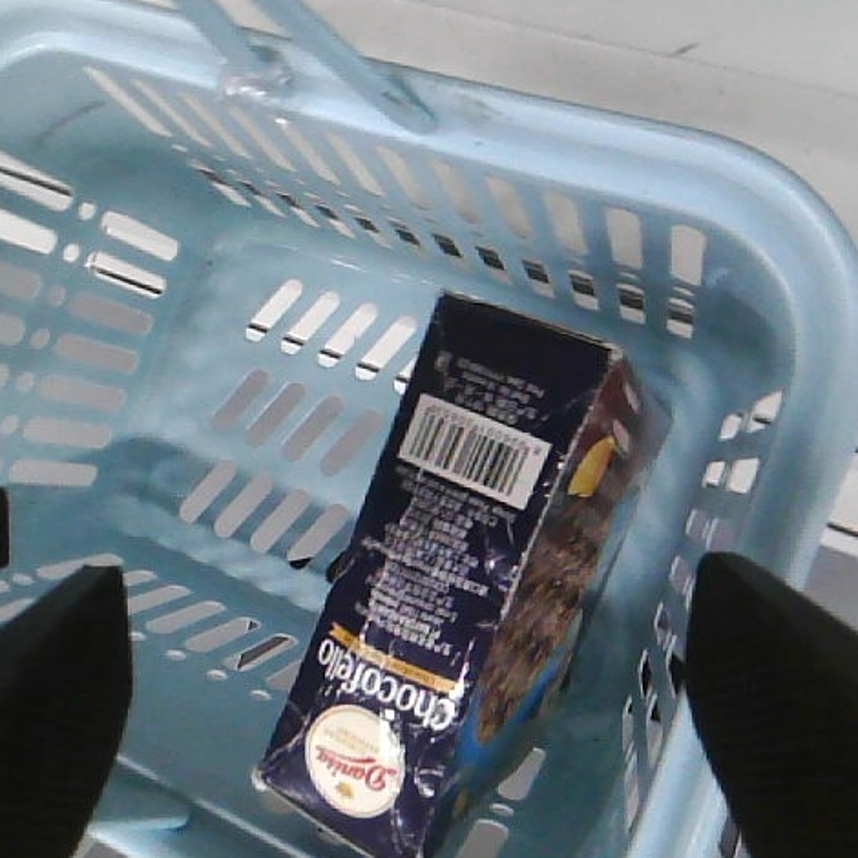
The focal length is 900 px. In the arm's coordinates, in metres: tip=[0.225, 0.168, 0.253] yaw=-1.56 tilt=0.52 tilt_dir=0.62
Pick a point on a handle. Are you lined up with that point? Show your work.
Handle: pixel (261, 75)
Going straight down, the gripper lands at: (506, 567)
Error right in the picture ≈ -0.063 m
Error up in the picture ≈ 0.115 m
Picture right, in the arm's axes = (cos(yaw), sin(yaw)) = (cos(-1.56), sin(-1.56)) = (0.011, -1.000)
Picture up, in the arm's axes = (-sin(yaw), cos(yaw)) = (1.000, 0.011)
Move = error right · picture right + error up · picture up = -0.063 · (0.011, -1.000) + 0.115 · (1.000, 0.011) = (0.114, 0.064) m
Goal = tip + move = (0.225, 0.168) + (0.114, 0.064) = (0.339, 0.232) m
Distance to move = √(0.114² + 0.064²) = 0.131 m
Lined up (within 0.02 m)? 0.131 ≥ 0.02, so no
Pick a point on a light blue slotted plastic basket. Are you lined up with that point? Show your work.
Light blue slotted plastic basket: pixel (146, 261)
Going straight down, the gripper lands at: (506, 567)
Error right in the picture ≈ -0.174 m
Error up in the picture ≈ 0.100 m
Picture right, in the arm's axes = (cos(yaw), sin(yaw)) = (cos(-1.56), sin(-1.56)) = (0.011, -1.000)
Picture up, in the arm's axes = (-sin(yaw), cos(yaw)) = (1.000, 0.011)
Move = error right · picture right + error up · picture up = -0.174 · (0.011, -1.000) + 0.100 · (1.000, 0.011) = (0.098, 0.175) m
Goal = tip + move = (0.225, 0.168) + (0.098, 0.175) = (0.323, 0.343) m
Distance to move = √(0.098² + 0.175²) = 0.201 m
Lined up (within 0.02 m)? 0.201 ≥ 0.02, so no
